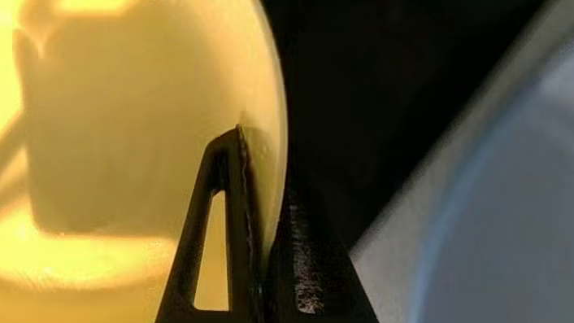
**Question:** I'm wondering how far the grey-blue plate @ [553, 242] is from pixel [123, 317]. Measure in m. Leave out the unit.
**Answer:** 0.133

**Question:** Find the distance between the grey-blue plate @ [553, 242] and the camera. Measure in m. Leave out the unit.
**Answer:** 0.175

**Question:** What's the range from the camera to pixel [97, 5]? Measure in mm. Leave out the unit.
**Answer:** 141

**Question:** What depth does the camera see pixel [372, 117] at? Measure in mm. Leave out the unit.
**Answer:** 154

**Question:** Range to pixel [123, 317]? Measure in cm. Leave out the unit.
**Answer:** 15.8

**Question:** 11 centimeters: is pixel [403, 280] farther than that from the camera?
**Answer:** Yes

